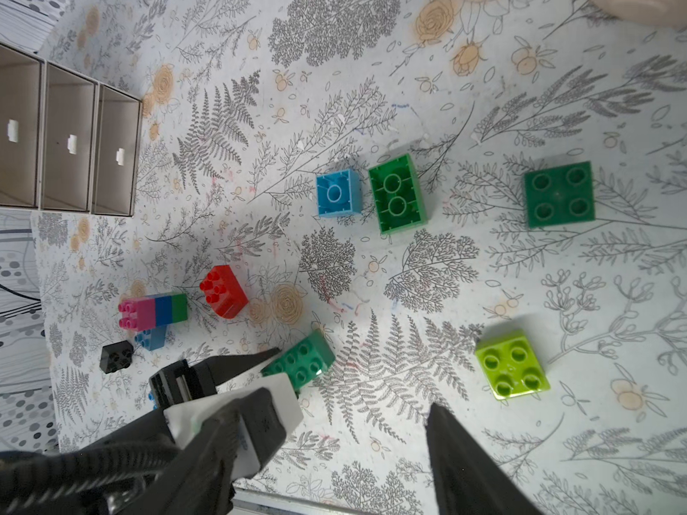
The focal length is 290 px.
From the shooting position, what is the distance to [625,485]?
18.0cm

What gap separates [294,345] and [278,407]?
0.097 metres

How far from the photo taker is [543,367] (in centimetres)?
19.5

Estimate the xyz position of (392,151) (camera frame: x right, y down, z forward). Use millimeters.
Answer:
(38, -79, 234)

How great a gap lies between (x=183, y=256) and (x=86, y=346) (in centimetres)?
30.6

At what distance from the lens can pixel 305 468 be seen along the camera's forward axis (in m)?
0.281

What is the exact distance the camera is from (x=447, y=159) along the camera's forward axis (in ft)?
0.710

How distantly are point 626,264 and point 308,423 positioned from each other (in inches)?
10.55

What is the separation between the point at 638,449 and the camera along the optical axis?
17.7 centimetres

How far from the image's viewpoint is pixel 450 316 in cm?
21.9

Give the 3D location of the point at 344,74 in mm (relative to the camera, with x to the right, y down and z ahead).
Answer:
(0, -148, 250)

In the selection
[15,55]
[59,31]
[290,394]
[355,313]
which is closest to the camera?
[290,394]

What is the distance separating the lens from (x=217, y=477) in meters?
0.080

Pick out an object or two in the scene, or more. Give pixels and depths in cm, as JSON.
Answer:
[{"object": "red brick", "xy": [224, 289], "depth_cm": 29.6}]

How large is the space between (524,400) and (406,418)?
0.086 meters

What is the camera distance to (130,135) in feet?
1.227

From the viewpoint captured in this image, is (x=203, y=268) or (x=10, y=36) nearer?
(x=203, y=268)

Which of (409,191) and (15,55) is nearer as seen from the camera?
(409,191)
